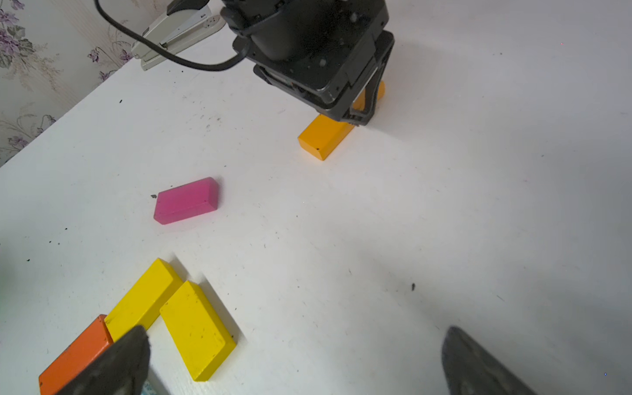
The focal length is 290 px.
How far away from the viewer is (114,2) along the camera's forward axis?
0.47 metres

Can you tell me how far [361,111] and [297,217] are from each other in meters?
0.10

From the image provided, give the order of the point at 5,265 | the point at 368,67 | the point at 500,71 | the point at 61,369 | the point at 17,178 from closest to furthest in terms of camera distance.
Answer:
1. the point at 368,67
2. the point at 61,369
3. the point at 500,71
4. the point at 5,265
5. the point at 17,178

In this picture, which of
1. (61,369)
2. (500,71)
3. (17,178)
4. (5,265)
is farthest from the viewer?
(17,178)

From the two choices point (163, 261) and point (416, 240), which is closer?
point (416, 240)

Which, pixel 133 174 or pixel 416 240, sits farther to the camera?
pixel 133 174

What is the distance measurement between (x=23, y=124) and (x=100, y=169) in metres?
0.28

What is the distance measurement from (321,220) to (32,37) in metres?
0.56

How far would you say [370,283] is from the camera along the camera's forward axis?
208 mm

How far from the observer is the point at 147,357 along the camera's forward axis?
3.75 inches

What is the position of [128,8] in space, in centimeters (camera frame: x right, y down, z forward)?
(-34.8, -32.7, 49.0)

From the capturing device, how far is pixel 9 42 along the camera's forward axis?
40.1 cm

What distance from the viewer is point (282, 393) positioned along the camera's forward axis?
0.19m

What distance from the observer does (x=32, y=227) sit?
330mm

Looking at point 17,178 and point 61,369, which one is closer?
point 61,369

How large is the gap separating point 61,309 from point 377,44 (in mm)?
351

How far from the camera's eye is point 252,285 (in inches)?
8.97

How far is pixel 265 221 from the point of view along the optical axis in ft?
0.82

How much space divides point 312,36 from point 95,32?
1.723 feet

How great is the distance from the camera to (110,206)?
0.31m

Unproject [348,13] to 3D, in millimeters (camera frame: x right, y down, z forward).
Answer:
(20, -110, 183)

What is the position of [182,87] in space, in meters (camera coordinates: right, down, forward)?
(-0.186, -0.143, 0.384)

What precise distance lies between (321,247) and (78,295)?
0.785 ft
